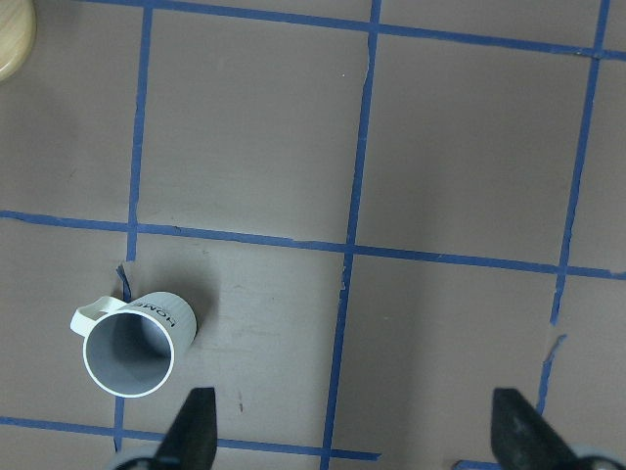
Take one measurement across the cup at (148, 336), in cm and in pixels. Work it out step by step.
Actual span ≈ 11.4 cm
Edges: (85, 361), (195, 318)
Apparent span = √((195 - 85)² + (361 - 318)²) = 118 px
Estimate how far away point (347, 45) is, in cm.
48.5
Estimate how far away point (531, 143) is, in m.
0.497
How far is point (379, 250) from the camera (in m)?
0.505
